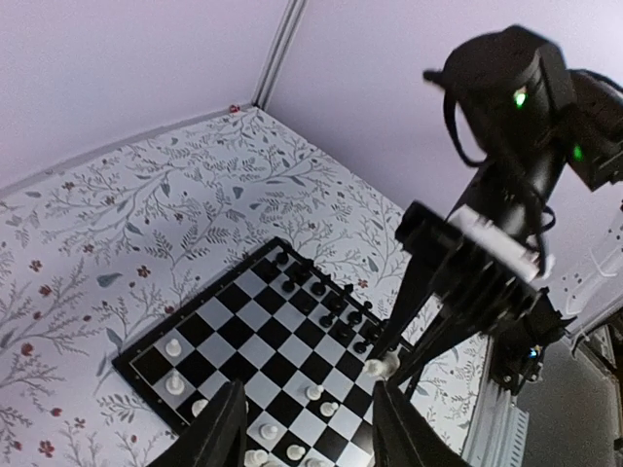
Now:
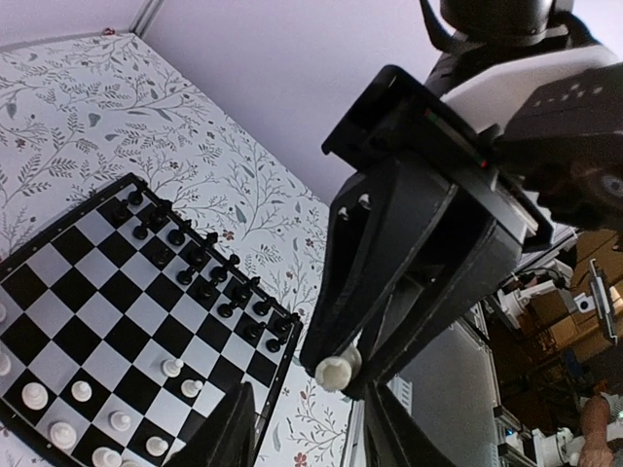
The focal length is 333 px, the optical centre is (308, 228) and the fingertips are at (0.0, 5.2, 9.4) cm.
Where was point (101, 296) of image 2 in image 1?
[258, 337]
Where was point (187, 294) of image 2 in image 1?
[328, 334]
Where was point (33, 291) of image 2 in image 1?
[203, 333]
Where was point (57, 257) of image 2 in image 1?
[222, 307]
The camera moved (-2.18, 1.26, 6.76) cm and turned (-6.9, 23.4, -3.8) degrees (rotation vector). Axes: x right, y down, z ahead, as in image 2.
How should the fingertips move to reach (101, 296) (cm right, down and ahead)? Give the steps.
Same point in image 1: (258, 337)
Lens distortion: too large to triangulate
Depth by eye ≈ 24.6 cm
Right of the camera ≈ -17.9 cm
Down from the camera ≈ 5.8 cm
From the fingertips = (right, down, depth) − fingertips = (-17.9, 5.8, 24.6) − (0.0, 5.2, 9.4) = (-17.9, 0.6, 15.2) cm
Between the fingers? no
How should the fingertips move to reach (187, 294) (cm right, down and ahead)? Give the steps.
Same point in image 1: (328, 334)
Lens distortion: small
Corrected for the turn = (328, 334) rotated by (6.9, -23.4, 3.8) degrees = (182, 293)
Shift in x = 182 − 187 = -5 px, too small to triangulate
Depth by eye ≈ 31.3 cm
Right of the camera ≈ -12.1 cm
Down from the camera ≈ 6.5 cm
From the fingertips = (right, down, depth) − fingertips = (-12.1, 6.5, 31.3) − (0.0, 5.2, 9.4) = (-12.1, 1.3, 21.9) cm
Between the fingers? no
